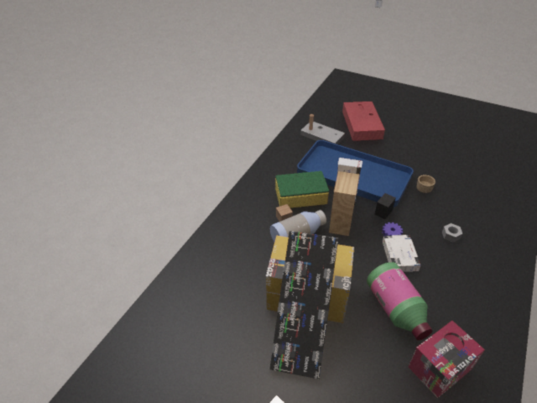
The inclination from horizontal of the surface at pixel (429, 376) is 90°.
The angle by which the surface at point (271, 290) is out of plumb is 0°.
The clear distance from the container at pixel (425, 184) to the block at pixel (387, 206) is 0.094 m.
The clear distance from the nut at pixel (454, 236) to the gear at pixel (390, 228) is 0.083 m.
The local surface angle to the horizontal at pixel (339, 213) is 90°.
